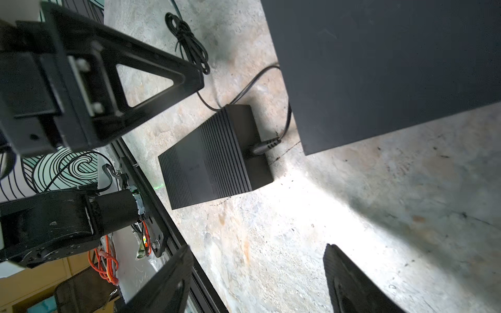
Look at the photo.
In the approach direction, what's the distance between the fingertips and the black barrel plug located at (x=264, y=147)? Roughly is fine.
about 6 cm

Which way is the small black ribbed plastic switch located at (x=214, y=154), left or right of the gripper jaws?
left

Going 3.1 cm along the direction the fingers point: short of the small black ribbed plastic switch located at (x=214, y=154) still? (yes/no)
yes

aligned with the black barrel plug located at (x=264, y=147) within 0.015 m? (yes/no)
no

